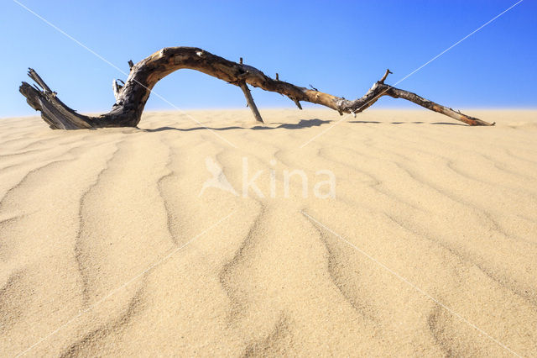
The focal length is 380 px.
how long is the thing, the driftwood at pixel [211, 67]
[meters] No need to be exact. 2.0 metres
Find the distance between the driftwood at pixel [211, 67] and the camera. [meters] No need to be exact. 1.7 metres
